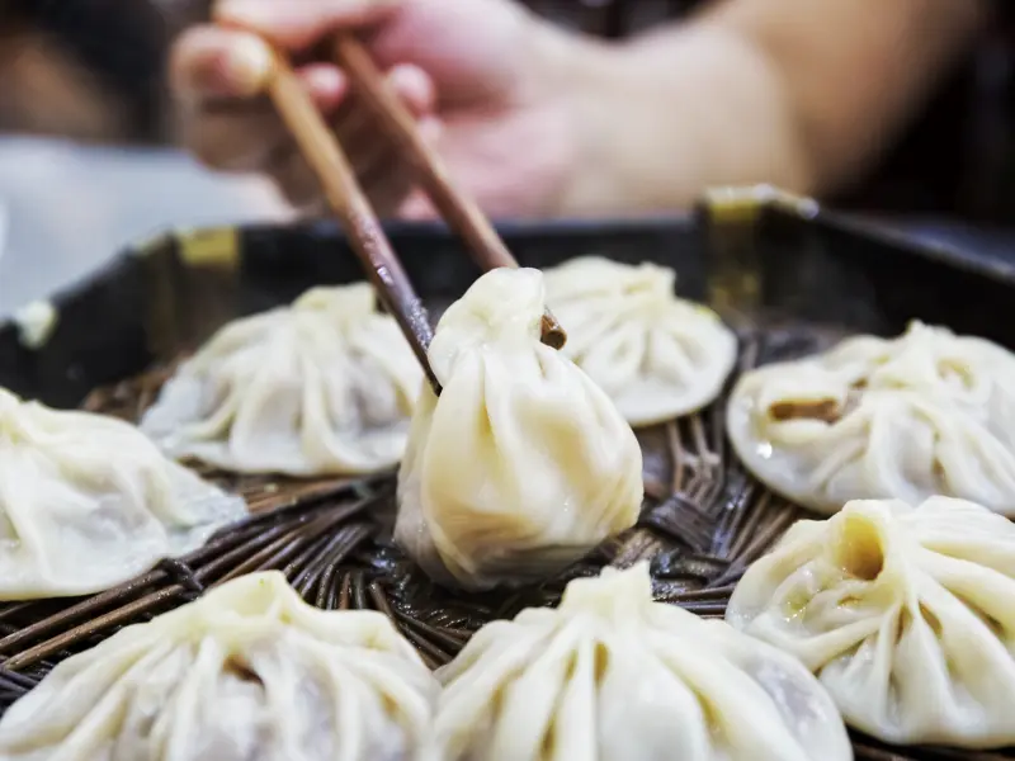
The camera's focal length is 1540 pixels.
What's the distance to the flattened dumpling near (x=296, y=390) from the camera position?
Around 35.3 centimetres.
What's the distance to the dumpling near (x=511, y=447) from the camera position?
Around 27.6 centimetres.
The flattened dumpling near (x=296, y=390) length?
Somewhere around 6.5 centimetres.
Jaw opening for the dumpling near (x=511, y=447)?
Just about 4.2 centimetres.
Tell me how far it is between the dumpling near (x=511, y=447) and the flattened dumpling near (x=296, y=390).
Just about 9.2 centimetres.
